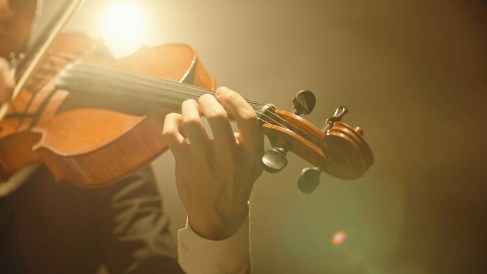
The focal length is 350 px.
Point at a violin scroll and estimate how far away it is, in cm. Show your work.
Pixel: (314, 144)
Edge pixels: (262, 124), (371, 163)
Apparent size = sqrt((371 - 262)**2 + (163 - 124)**2) = 116 px
Physical size ~ 10.3 cm
Distance from the camera = focal length * physical size / apparent size = 350 * 10.3 / 116 = 31.1 cm
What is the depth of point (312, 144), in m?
0.32
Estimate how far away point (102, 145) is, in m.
0.41
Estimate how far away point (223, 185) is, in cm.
34.8
